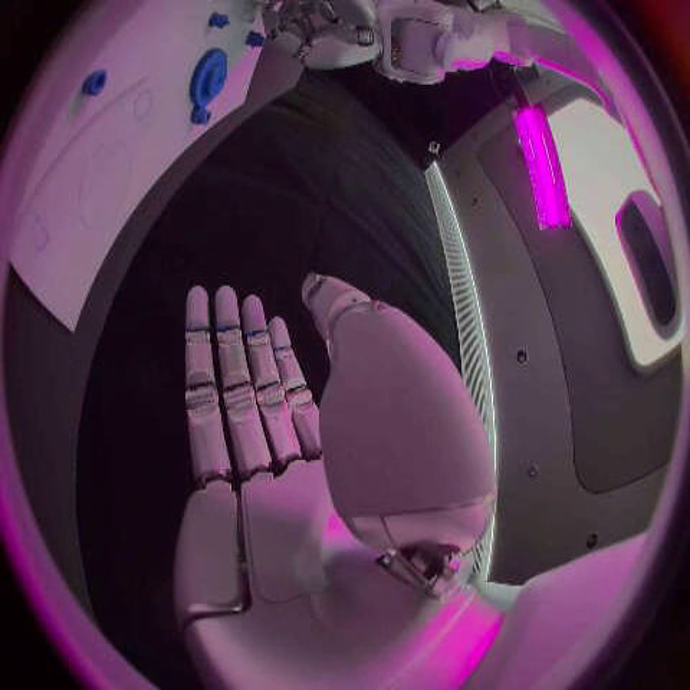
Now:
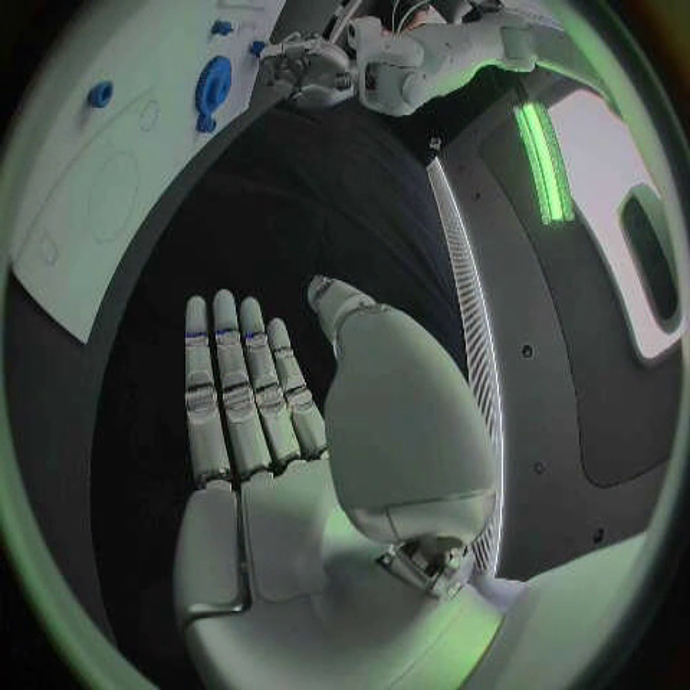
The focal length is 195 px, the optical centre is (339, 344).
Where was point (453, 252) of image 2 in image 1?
[449, 255]
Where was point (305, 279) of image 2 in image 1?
[300, 276]
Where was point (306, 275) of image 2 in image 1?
[301, 272]
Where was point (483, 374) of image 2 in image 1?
[478, 379]
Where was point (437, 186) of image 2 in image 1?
[435, 190]
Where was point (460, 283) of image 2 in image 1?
[456, 287]
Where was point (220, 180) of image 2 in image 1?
[217, 174]
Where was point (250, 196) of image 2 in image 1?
[247, 191]
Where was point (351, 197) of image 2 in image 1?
[348, 197]
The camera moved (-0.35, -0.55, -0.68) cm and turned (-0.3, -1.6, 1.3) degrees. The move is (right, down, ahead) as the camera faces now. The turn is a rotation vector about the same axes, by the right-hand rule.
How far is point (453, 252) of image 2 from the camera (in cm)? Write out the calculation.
In image 1: (449, 255)
Lens distortion: too large to triangulate
Estimated depth ≈ 141.6 cm
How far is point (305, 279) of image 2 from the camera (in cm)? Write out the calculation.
In image 1: (300, 276)
Lens distortion: too large to triangulate
Estimated depth ≈ 61.3 cm
